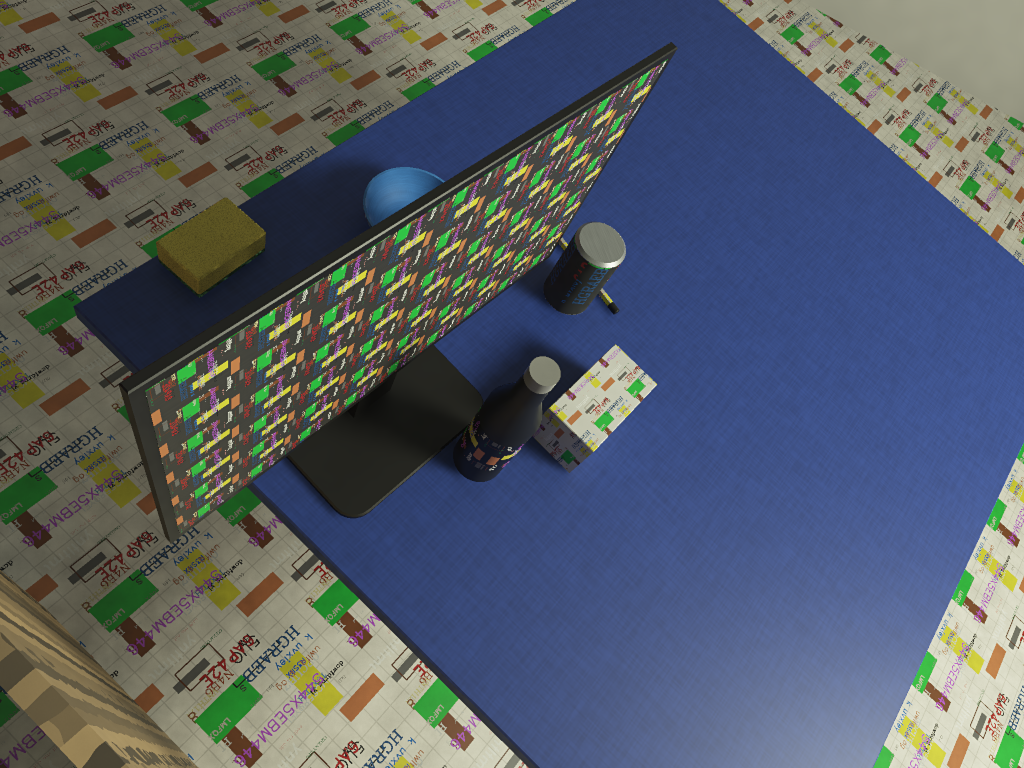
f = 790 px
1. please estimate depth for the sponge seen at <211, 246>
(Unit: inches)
Around 34.8 in
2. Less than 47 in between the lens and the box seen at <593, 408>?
Yes
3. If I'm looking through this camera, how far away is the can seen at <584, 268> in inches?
Around 37.3 in
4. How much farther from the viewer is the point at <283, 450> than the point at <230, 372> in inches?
Around 9.2 in
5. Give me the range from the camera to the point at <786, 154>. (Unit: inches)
Around 51.7 in
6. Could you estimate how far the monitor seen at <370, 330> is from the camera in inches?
Around 25.2 in
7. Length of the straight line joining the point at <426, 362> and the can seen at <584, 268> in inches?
Around 8.6 in
